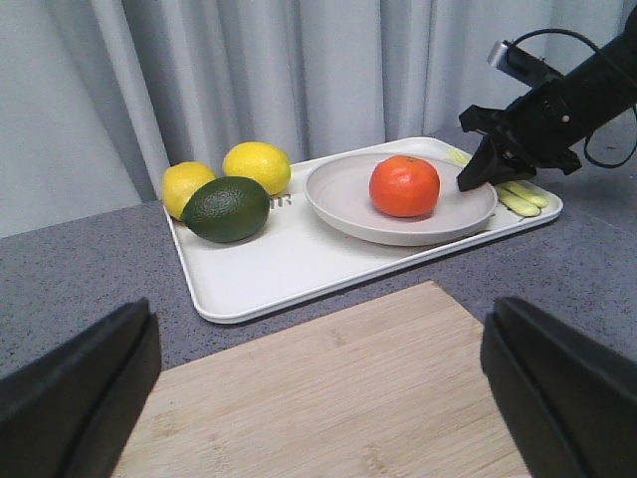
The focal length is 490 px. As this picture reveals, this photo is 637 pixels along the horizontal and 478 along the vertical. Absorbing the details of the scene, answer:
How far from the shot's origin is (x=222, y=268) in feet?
1.497

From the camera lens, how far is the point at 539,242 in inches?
18.05

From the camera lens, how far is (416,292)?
1.259 feet

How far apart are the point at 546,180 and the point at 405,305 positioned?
0.302 meters

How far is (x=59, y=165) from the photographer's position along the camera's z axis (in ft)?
1.790

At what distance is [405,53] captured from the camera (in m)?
0.681

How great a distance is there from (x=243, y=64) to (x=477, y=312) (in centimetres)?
42.6

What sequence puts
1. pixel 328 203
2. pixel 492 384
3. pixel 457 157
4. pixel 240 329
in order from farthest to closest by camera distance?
pixel 457 157
pixel 328 203
pixel 240 329
pixel 492 384

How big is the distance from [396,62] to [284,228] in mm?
327

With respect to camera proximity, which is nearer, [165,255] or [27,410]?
[27,410]

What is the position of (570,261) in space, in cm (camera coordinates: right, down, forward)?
(21.8, 3.9, 42.7)

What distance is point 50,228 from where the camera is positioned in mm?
561

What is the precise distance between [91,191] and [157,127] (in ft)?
0.350

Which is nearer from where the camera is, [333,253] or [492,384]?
[492,384]

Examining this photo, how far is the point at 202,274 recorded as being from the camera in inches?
17.73

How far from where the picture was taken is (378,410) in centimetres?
29.0

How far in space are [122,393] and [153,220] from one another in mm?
498

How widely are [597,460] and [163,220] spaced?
53.4 cm

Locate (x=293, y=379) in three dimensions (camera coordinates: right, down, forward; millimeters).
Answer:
(-17, 105, 316)

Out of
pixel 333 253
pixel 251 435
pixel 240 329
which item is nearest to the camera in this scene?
pixel 251 435

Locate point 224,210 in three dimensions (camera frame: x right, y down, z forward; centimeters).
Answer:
(-9.0, -0.6, 46.0)

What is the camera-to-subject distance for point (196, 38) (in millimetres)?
577

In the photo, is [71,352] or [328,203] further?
[328,203]
